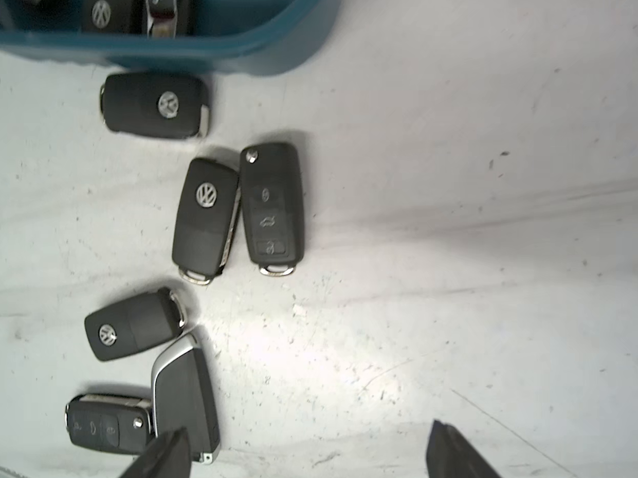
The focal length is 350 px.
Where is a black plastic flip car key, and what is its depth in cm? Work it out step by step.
Position in the image: (140, 322)
Opposite edges: (88, 340), (184, 308)
Size in pixels = √((184 - 88)² + (340 - 308)²) = 101 px
Actual size ≈ 6.6 cm
Depth = focal length × actual size / size in pixels = 350 × 6.6 / 101 = 22.9 cm
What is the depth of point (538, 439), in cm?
19.0
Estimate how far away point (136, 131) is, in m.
0.202
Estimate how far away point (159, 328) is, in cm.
21.3
